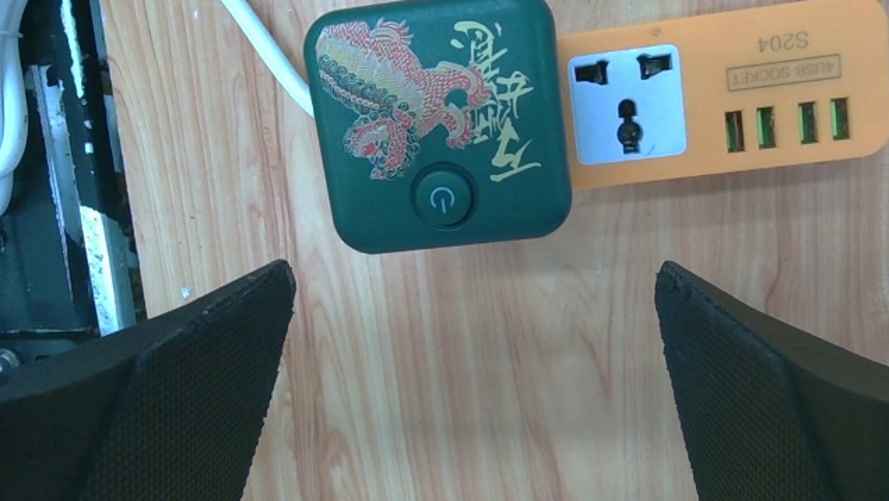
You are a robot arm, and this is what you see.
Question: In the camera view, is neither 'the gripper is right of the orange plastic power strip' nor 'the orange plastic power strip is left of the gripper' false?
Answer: no

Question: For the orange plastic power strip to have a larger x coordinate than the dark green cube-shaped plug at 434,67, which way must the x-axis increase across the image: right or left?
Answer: right

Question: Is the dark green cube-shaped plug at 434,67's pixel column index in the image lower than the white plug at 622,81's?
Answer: yes

